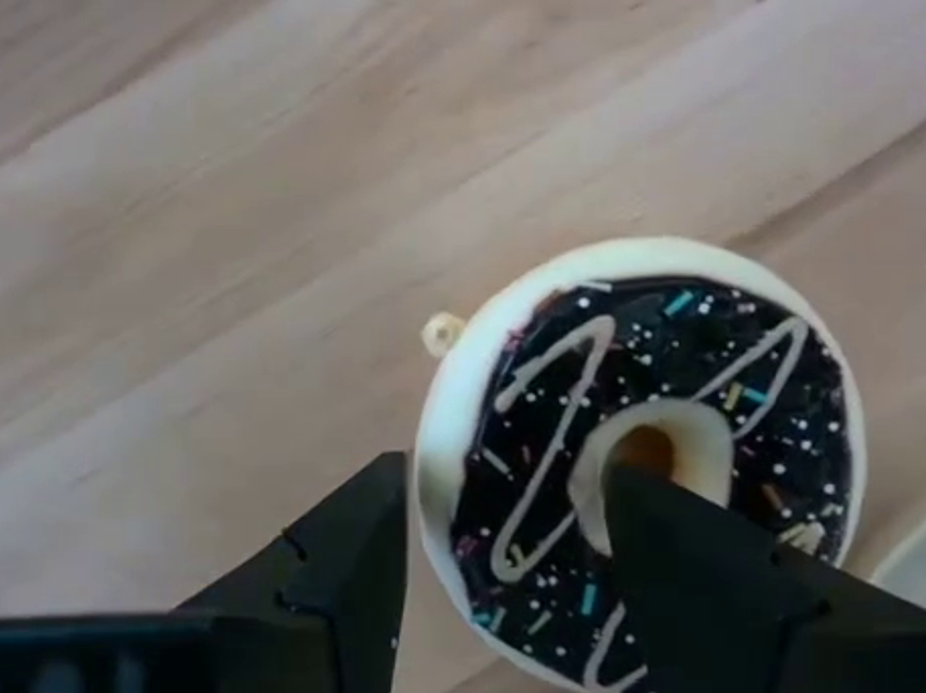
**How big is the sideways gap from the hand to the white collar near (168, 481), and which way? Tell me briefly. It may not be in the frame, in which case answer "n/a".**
n/a

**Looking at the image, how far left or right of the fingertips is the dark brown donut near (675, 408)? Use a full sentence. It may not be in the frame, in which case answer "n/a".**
The off-center distance of the dark brown donut near (675, 408) from the gripper centerline is 24 millimetres right.

